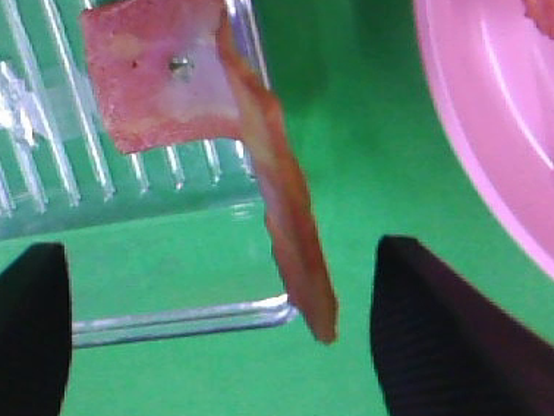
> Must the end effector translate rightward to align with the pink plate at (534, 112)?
yes
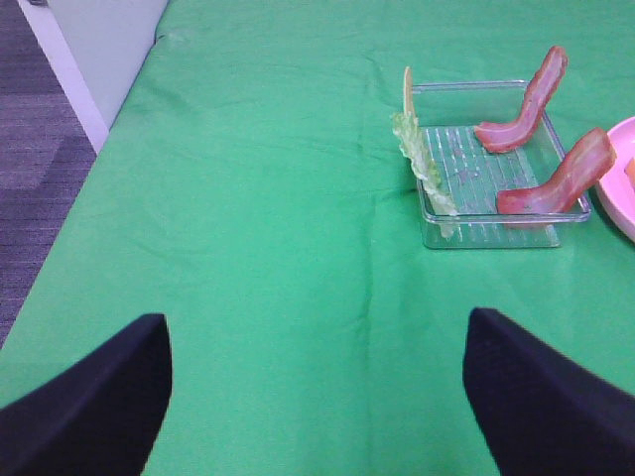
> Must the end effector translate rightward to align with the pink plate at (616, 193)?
yes
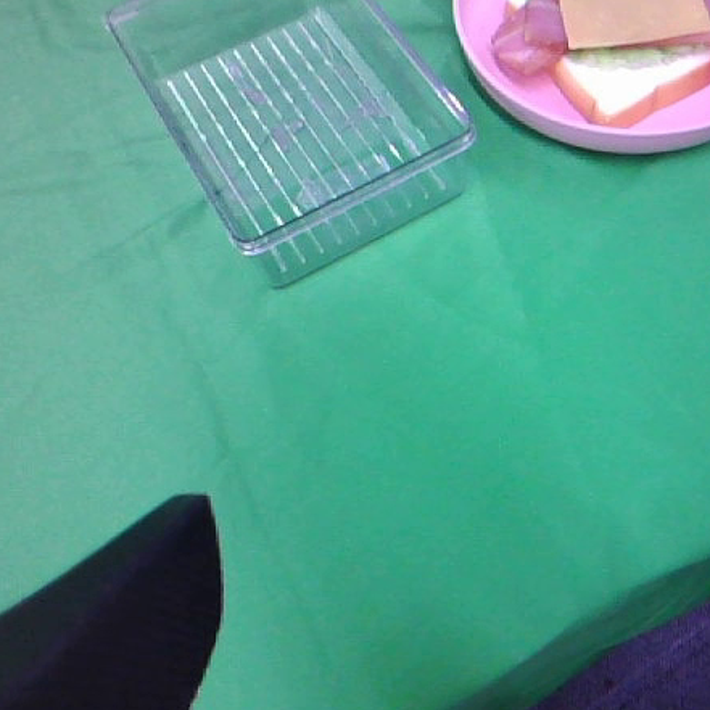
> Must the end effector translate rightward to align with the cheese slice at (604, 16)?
yes
